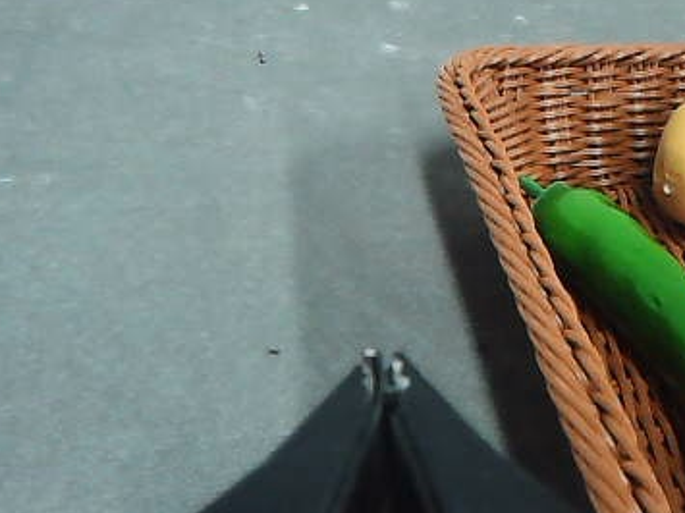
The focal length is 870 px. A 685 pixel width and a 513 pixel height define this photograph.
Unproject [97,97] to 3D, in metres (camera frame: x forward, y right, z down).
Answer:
(0.444, -0.123, -0.080)

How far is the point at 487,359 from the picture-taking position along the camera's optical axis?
11.72 inches

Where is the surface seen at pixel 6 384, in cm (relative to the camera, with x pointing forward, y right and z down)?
(28.6, -10.5, 4.0)

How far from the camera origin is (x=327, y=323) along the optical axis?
1.022ft

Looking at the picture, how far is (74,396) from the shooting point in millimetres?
282

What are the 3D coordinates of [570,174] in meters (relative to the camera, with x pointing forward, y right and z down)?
(0.376, 0.099, -0.036)

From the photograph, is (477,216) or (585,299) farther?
(477,216)

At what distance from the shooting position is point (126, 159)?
0.396m

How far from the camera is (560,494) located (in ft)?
0.833

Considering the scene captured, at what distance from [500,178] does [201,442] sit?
4.83 inches

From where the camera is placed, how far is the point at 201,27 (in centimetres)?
51.9

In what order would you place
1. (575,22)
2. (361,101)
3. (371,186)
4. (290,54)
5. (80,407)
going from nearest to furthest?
(80,407), (371,186), (361,101), (290,54), (575,22)

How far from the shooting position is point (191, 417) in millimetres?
276

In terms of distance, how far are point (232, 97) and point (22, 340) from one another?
0.622 ft

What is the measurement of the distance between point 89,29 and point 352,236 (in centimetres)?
25.0

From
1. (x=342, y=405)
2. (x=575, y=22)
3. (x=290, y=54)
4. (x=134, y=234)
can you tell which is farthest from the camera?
(x=575, y=22)

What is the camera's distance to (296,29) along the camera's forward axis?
1.708 feet

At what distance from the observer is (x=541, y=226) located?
30.6 centimetres

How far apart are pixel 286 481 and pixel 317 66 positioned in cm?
40.9

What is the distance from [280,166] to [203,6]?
0.198 meters

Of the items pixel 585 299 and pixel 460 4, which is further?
pixel 460 4

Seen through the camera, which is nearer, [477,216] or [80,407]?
[80,407]

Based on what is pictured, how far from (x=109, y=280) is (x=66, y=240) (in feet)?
0.107
